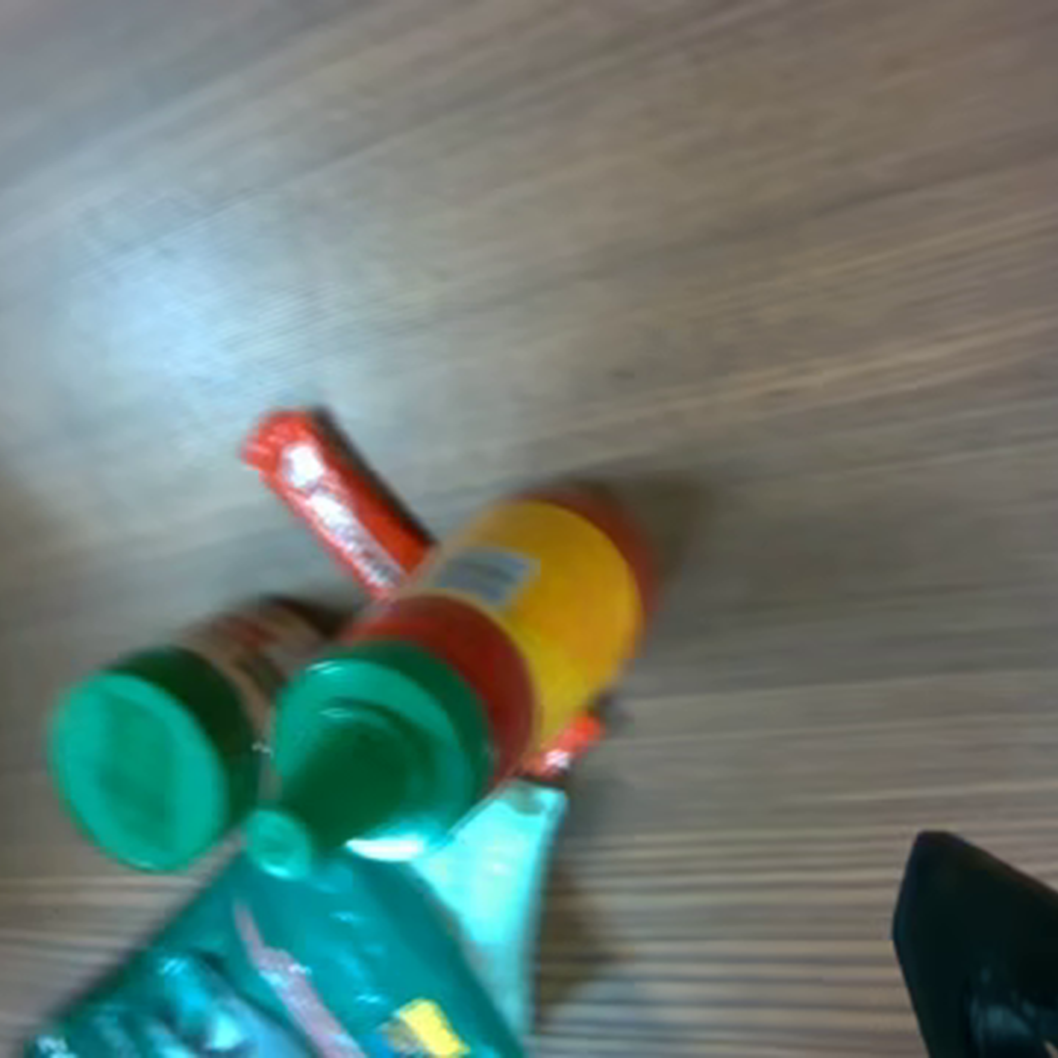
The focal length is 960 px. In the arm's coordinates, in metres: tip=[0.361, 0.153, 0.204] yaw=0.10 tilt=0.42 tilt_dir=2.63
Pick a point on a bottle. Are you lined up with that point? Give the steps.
Bottle: pixel (468, 665)
Going straight down, the gripper lands at: (684, 514)
Gap right in the image ≈ -0.024 m
Gap up in the image ≈ -0.008 m
Image right, in the arm's axes = (cos(yaw), sin(yaw)) = (cos(0.10), sin(0.10)) = (0.995, 0.100)
Image up, in the arm's axes = (-sin(yaw), cos(yaw)) = (-0.100, 0.995)
Move = gap right × image right + gap up × image up = -0.024 × (0.995, 0.100) + (-0.008) × (-0.100, 0.995) = (-0.023, -0.010) m
New position = tip + move = (0.361, 0.153) + (-0.023, -0.010) = (0.338, 0.143) m
Distance to move = √((-0.023)² + (-0.010)²) = 0.025 m
Lined up (within 0.02 m)? 0.025 ≥ 0.02, so no
